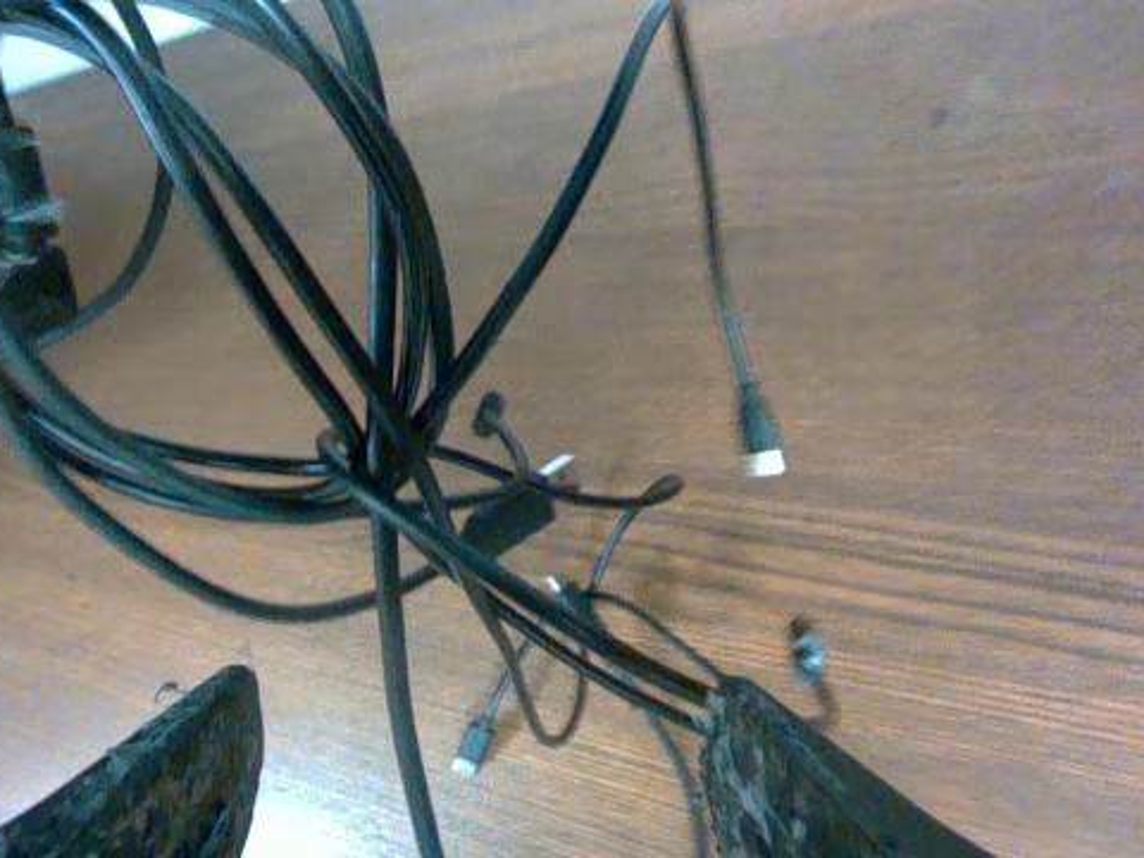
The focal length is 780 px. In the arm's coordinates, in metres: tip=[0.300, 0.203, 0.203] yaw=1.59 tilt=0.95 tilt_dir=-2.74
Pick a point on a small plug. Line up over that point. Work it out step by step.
Small plug: at (761, 430)
Where the gripper would land: (778, 752)
Error right in the image ≈ 0.009 m (measured parallel to the ground, though from here the point appears left of the landing spot)
Error up in the image ≈ 0.121 m
Image right, in the arm's axes = (cos(yaw), sin(yaw)) = (cos(1.59), sin(1.59)) = (-0.019, 1.000)
Image up, in the arm's axes = (-sin(yaw), cos(yaw)) = (-1.000, -0.019)
Move = error right × image right + error up × image up = 0.009 × (-0.019, 1.000) + 0.121 × (-1.000, -0.019) = (-0.121, 0.007) m
Target = tip + move = (0.300, 0.203) + (-0.121, 0.007) = (0.179, 0.210) m
Distance to move = √((-0.121)² + 0.007²) = 0.121 m
Already lined up (within 0.02 m)? 0.121 ≥ 0.02, so no
